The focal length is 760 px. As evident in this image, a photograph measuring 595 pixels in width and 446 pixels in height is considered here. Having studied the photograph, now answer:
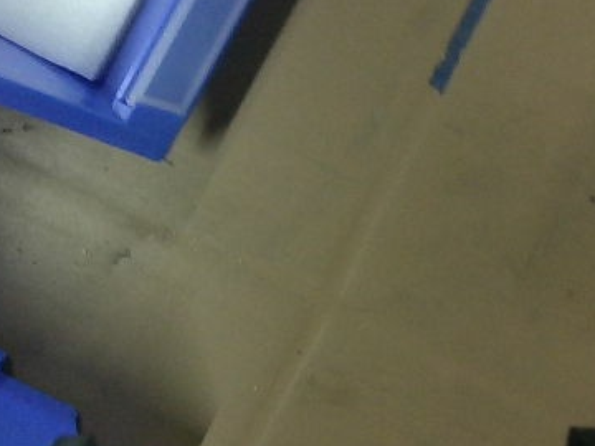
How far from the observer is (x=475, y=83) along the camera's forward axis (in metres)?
0.419

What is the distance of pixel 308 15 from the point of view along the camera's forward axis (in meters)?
0.408

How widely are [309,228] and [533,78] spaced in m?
0.148

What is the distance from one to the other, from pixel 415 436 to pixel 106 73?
274 millimetres

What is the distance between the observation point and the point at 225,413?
45.7cm

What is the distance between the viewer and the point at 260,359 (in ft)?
1.476

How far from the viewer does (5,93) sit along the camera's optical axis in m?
0.296

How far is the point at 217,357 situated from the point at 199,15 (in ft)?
0.660

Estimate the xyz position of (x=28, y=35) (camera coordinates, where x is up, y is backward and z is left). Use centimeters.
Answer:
(9.6, -38.2, 13.8)

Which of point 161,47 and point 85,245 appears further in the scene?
point 85,245

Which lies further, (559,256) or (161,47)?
(559,256)

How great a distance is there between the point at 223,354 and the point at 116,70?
0.175m

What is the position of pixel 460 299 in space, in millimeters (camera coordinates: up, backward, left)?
(-44, -445, -93)

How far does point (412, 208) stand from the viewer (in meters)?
0.433

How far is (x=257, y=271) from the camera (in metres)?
0.438

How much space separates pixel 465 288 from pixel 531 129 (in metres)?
0.097

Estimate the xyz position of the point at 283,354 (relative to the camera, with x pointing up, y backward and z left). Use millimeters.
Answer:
(-76, -449, 8)

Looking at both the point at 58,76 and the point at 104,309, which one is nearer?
the point at 58,76

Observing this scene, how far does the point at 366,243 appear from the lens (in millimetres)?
437

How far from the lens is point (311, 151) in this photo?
42.4 cm

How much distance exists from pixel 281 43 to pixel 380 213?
0.361 feet
